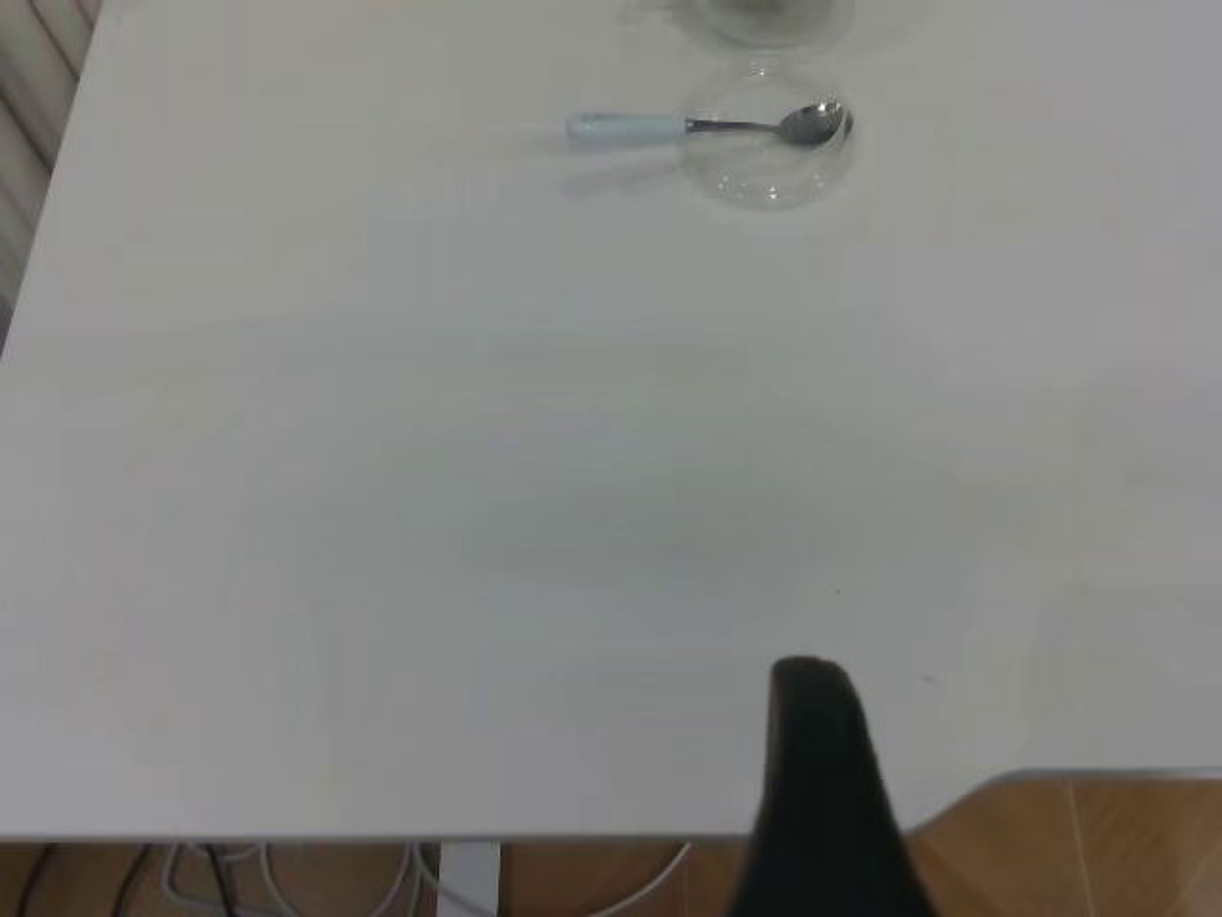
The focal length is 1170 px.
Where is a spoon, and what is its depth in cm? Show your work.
Position in the image: (812, 125)
Edges: (570, 137), (850, 123)
Apparent size = √((850 − 570)² + (137 − 123)²) = 280 px
Physical size ≈ 14.0 cm
Depth = focal length × physical size / apparent size = 1170 × 14.0 / 280 = 58.5 cm
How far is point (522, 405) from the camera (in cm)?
52.5
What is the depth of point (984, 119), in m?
0.587
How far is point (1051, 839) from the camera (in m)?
1.110
